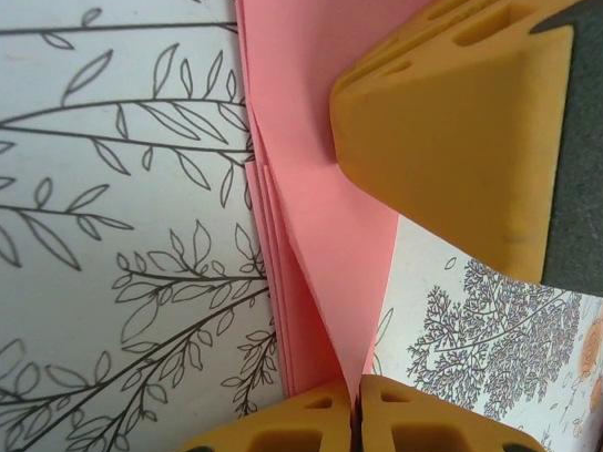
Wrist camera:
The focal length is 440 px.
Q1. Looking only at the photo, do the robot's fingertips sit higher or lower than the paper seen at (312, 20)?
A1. lower

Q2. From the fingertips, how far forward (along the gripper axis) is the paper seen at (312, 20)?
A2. roughly 1.5 centimeters

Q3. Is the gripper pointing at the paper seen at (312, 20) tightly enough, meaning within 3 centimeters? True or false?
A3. false

